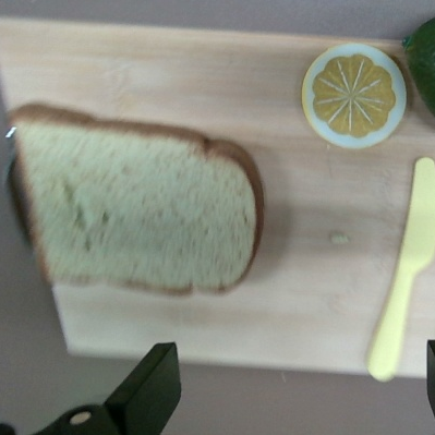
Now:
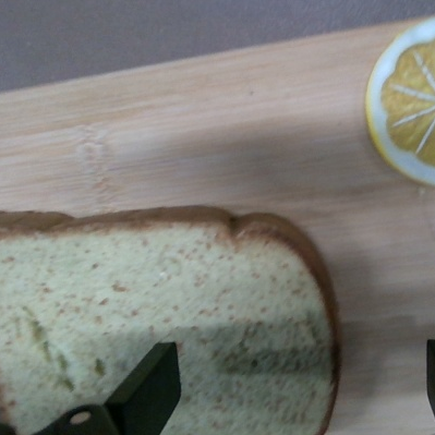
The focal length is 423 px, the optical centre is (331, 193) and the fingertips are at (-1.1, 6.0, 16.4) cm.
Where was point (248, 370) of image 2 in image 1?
[201, 235]
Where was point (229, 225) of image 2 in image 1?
[204, 145]
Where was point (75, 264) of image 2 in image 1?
[99, 150]
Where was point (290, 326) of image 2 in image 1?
[231, 213]
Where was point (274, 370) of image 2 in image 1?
[217, 238]
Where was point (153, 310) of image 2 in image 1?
[146, 189]
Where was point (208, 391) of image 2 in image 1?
[174, 244]
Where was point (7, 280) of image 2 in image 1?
[50, 152]
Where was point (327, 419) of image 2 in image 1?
[246, 272]
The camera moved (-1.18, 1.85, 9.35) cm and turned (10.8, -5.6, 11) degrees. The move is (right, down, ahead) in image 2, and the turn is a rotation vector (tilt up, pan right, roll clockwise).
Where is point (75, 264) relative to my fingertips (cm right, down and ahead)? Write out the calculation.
In image 1: (99, 150)
Lens distortion: small
With the camera's turn undone = (99, 150) rotated by (-10.8, 5.6, -11) degrees = (152, 269)
Parallax in x = 152 − 75 = 77 px
Pixels from centre = 152 − 331 = -179 px
Depth = (focal length × move right − pixels from centre × move ahead) ÷ parallax = (423 × (-1.18) − (-179) × 9.35) ÷ 77 = (-499.14 − (-1673.65)) ÷ 77 = 1174.51 ÷ 77 = 15.3 cm
Right of the camera = (x − centre x) × depth ÷ focal length = (75 − 331) × 15.3 ÷ 423 = -9.3 cm
Down from the camera = (y − centre y) × depth ÷ focal length = (264 − 193) × 15.3 ÷ 423 = 2.6 cm
Offset = (right, down, depth) − fingertips = (-9.3, 2.6, 15.3) − (-1.1, 6.0, 16.4) = (-8.2, -3.4, -1.1) cm
If I closed now, would that point be between the fingertips? no
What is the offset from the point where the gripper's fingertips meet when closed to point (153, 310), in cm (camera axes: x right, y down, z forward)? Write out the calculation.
In image 1: (146, 189)
Lens distortion: small
With the camera's turn undone = (146, 189) rotated by (-10.8, 5.6, -11) degrees = (200, 299)
Parallax in x = 200 − 153 = 47 px
Pixels from centre = 200 − 331 = -131 px
Depth = (focal length × move right − pixels from centre × move ahead) ÷ parallax = (423 × (-1.18) − (-131) × 9.35) ÷ 47 = (-499.14 − (-1224.85)) ÷ 47 = 725.71 ÷ 47 = 15.4 cm
Right of the camera = (x − centre x) × depth ÷ focal length = (153 − 331) × 15.4 ÷ 423 = -6.5 cm
Down from the camera = (y − centre y) × depth ÷ focal length = (310 − 193) × 15.4 ÷ 423 = 4.3 cm
Offset = (right, down, depth) − fingertips = (-6.5, 4.3, 15.4) − (-1.1, 6.0, 16.4) = (-5.4, -1.7, -1.0) cm
If I closed now, would that point be between the fingertips? no
